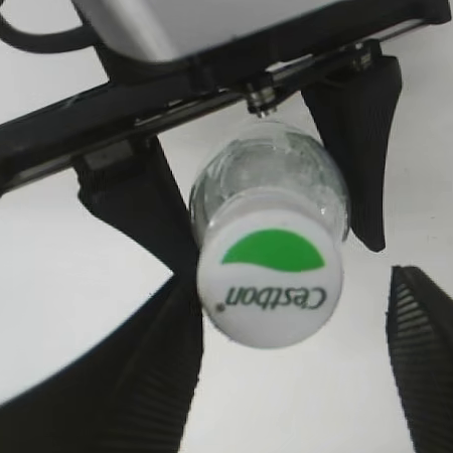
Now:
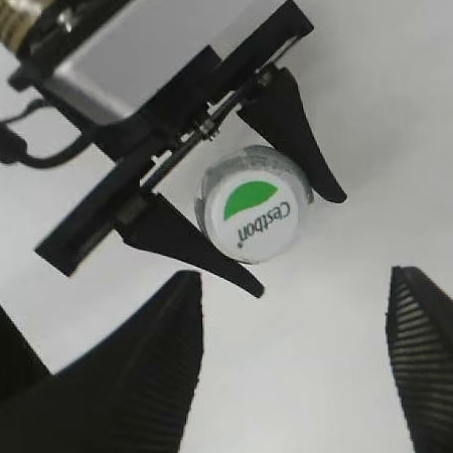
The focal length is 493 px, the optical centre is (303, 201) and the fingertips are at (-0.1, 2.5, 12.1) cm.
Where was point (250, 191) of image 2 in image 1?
[280, 246]
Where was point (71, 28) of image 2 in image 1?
out of view
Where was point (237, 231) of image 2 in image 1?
[229, 286]
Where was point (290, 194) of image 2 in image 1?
[336, 278]
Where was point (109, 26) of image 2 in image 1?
out of view
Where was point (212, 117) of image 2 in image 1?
[274, 81]
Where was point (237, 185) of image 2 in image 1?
[266, 227]
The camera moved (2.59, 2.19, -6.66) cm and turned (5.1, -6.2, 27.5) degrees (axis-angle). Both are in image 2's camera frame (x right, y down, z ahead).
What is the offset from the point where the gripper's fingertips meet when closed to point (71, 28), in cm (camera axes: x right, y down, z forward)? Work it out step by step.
Same point in image 1: out of view, so can't triangulate
Depth ≈ 13.6 cm
Right of the camera = (x − centre x) × depth ÷ focal length = (71 − 303) × 13.6 ÷ 493 = -6.4 cm
Down from the camera = (y − centre y) × depth ÷ focal length = (28 − 201) × 13.6 ÷ 493 = -4.8 cm
Offset = (right, down, depth) − fingertips = (-6.4, -4.8, 13.6) − (-0.1, 2.5, 12.1) = (-6.3, -7.3, 1.5) cm
Would the fingertips close on that exact spot? no
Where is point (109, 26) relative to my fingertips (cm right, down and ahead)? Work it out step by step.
Same point in image 1: out of view, so can't triangulate
Depth ≈ 13.1 cm
Right of the camera = (x − centre x) × depth ÷ focal length = (109 − 303) × 13.1 ÷ 493 = -5.2 cm
Down from the camera = (y − centre y) × depth ÷ focal length = (26 − 201) × 13.1 ÷ 493 = -4.7 cm
Offset = (right, down, depth) − fingertips = (-5.2, -4.7, 13.1) − (-0.1, 2.5, 12.1) = (-5.1, -7.2, 1.0) cm
Would the fingertips close on that exact spot? no
